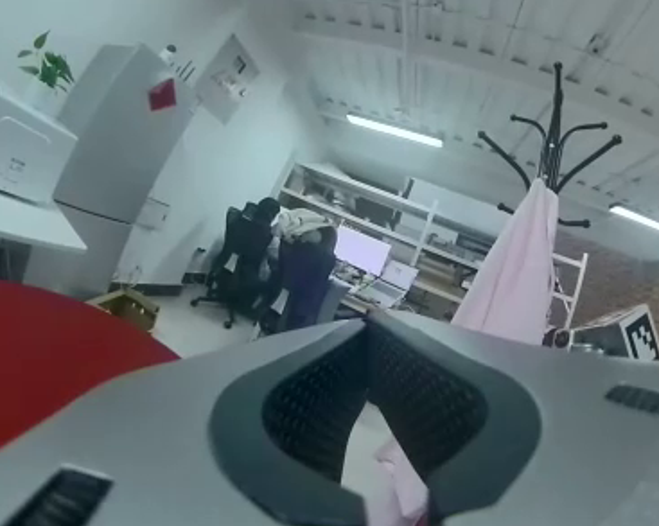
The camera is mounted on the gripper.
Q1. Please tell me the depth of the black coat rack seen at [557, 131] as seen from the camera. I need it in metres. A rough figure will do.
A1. 0.5 m.

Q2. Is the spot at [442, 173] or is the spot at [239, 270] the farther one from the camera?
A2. The spot at [442, 173].

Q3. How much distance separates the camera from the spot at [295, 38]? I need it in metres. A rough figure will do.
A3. 2.0 m.

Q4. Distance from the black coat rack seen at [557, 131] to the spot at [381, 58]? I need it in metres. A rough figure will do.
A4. 2.3 m.

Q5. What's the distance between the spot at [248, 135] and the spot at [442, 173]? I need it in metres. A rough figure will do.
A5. 2.7 m.

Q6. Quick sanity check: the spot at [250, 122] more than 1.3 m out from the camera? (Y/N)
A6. Y.

